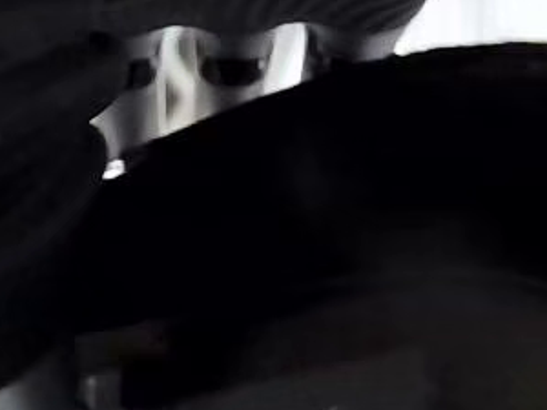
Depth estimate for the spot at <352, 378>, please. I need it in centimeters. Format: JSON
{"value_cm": 13.9}

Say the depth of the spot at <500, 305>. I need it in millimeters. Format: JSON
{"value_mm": 143}

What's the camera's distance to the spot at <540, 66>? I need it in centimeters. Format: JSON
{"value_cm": 12.8}

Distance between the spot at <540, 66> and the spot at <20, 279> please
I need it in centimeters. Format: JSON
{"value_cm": 11.0}

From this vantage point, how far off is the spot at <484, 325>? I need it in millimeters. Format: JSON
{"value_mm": 140}

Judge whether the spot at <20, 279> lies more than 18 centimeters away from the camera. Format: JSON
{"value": false}

